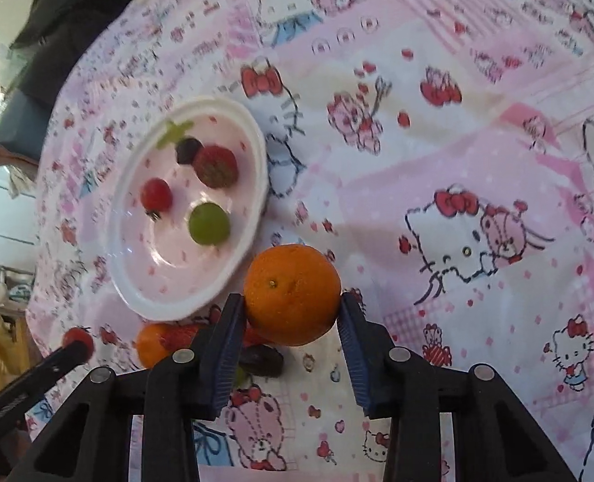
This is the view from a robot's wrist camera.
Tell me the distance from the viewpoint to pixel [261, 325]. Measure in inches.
Looks like 4.4 inches.
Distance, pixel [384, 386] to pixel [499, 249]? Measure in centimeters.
9.5 centimeters or so.
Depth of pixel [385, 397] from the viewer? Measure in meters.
Its depth is about 0.065 meters.
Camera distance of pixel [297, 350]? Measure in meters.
About 0.167 meters.
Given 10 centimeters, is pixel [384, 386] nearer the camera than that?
yep
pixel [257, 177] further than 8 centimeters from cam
yep
